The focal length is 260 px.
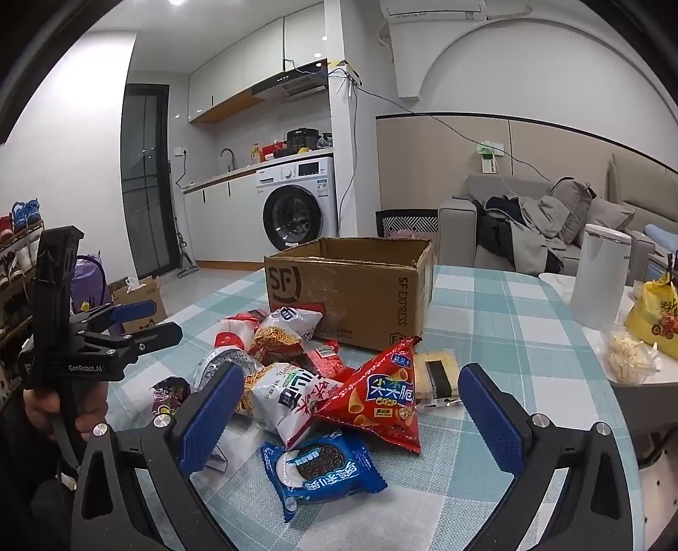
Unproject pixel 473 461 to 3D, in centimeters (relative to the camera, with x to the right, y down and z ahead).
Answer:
(9.3, 12.8, 15.1)

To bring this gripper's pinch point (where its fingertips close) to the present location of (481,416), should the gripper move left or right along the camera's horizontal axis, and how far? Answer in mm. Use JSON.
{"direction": "right", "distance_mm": 47}

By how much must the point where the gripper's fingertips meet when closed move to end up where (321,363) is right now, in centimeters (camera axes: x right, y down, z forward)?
(-2.9, 3.0, 11.0)

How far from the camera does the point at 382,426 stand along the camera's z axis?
166 millimetres

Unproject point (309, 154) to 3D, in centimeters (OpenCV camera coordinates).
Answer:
(-27.2, -91.1, 150.9)

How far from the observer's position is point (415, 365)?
0.810ft

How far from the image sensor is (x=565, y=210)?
1.017 metres

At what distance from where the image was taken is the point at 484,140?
147.1 cm

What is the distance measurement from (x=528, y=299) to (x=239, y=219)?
215.1 centimetres

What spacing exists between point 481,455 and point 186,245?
9.645ft

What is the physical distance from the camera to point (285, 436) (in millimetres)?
155

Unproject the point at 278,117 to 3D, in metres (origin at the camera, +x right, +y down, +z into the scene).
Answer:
(-0.692, -1.677, 1.994)

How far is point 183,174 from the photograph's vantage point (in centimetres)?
208.7

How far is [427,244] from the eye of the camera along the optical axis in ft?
1.198

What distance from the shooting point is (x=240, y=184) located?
1.853m

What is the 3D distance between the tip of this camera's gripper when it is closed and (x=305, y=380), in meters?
0.074

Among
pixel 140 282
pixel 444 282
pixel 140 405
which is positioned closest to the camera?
pixel 140 405

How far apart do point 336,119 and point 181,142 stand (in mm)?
1844

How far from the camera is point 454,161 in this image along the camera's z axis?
1.632 meters

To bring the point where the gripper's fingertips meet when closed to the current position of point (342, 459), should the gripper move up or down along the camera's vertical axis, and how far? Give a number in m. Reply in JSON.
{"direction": "down", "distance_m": 0.072}

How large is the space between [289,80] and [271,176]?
879 mm

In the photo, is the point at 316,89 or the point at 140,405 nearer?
the point at 140,405

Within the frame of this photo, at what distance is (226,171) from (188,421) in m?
3.042

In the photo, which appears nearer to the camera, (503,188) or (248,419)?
(248,419)

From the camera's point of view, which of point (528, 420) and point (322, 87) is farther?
point (322, 87)

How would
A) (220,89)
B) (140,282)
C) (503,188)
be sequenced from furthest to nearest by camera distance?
(220,89) → (503,188) → (140,282)
